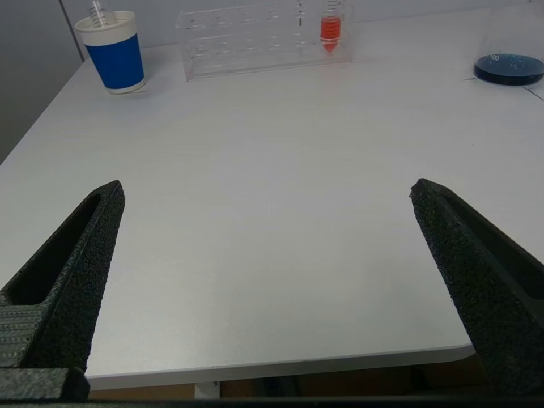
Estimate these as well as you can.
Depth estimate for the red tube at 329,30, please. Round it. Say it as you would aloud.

Fifty-one centimetres

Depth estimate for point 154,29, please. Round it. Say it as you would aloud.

Sixty-four centimetres

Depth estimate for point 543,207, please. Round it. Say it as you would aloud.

Twenty-nine centimetres

